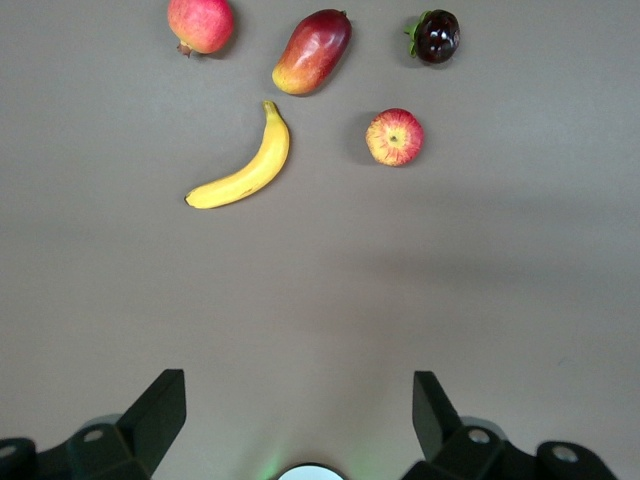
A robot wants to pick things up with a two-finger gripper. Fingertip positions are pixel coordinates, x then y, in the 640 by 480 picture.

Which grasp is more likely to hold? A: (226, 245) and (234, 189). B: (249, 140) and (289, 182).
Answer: B

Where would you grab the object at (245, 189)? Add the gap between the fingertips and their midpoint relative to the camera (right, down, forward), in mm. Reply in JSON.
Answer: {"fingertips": [[239, 162], [272, 190]], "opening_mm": 62, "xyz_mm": [-99, -101, 573]}

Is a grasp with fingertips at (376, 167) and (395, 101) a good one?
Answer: Yes

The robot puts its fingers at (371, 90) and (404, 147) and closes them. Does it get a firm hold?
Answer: No

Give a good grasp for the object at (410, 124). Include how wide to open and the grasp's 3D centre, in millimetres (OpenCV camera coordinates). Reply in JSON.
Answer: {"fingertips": [[388, 103], [396, 170]], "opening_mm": 90, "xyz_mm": [94, -145, 525]}

